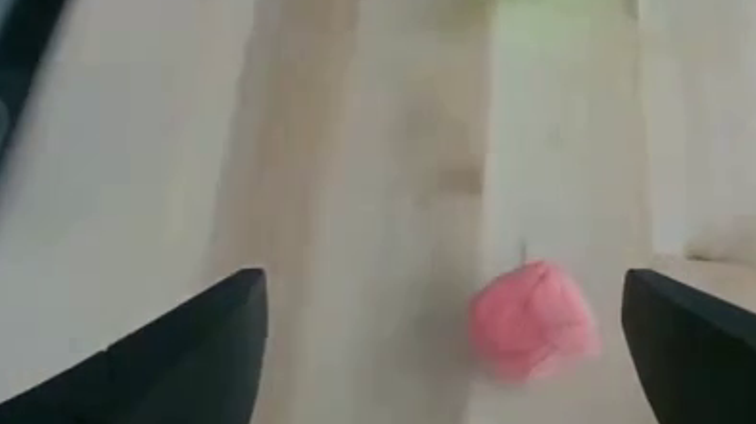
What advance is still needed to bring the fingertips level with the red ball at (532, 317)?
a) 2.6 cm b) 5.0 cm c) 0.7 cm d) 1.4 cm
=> a
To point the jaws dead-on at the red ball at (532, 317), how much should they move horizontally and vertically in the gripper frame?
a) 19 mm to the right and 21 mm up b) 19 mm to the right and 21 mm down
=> b
